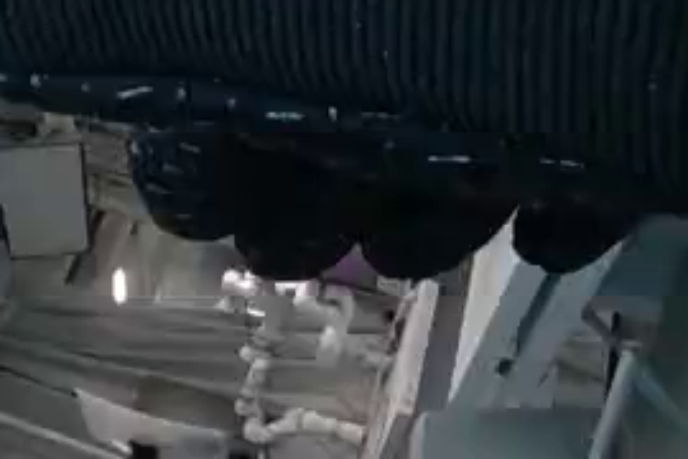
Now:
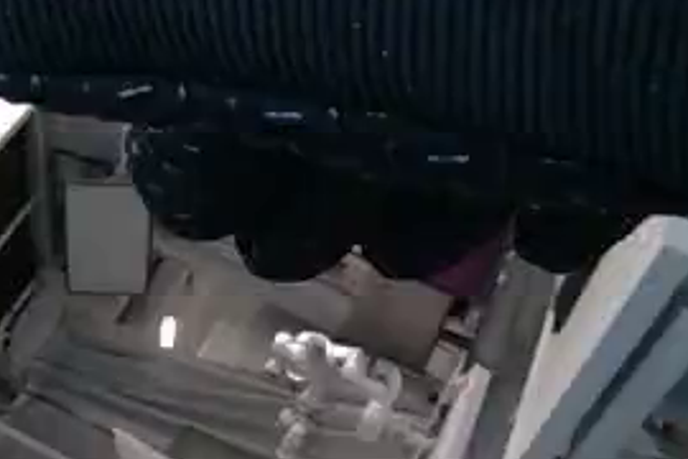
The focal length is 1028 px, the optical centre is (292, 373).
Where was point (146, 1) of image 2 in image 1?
on the gripper
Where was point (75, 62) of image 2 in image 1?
on the gripper
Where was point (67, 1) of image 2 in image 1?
on the gripper
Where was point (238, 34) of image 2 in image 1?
on the gripper
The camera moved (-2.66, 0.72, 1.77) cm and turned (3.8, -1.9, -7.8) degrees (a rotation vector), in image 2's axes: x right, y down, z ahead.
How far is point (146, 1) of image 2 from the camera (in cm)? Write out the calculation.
Match in image 1: it moves with the camera, so can't triangulate
Depth by eye ≈ 7.9 cm
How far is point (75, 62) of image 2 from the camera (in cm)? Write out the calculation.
Match in image 1: it moves with the camera, so can't triangulate
Depth by eye ≈ 8.4 cm
